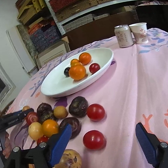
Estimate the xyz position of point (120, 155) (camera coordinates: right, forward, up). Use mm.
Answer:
(42, 99, -89)

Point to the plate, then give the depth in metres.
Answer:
[50,89], 0.320 metres

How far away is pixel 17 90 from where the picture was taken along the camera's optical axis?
1.24m

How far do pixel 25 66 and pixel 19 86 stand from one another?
32.4cm

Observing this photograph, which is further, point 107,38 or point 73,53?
point 107,38

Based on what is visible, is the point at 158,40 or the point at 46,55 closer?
the point at 158,40

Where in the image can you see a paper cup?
(140, 33)

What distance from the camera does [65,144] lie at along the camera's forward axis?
0.291 feet

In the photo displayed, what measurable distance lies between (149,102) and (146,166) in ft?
0.32

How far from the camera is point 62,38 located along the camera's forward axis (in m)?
1.20

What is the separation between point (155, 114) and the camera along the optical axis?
114mm

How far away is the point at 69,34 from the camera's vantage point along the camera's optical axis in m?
1.19

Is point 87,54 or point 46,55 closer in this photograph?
point 87,54

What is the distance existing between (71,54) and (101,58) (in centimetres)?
31.1

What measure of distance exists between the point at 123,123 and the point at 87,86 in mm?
140

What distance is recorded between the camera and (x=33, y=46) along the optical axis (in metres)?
1.52

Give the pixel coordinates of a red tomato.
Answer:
[94, 140]

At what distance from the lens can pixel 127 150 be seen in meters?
0.10

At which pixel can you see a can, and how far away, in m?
[123, 36], 0.342 m

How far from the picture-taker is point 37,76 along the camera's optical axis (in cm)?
61.0

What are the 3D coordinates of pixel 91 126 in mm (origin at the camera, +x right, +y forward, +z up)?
(11, 161, -71)
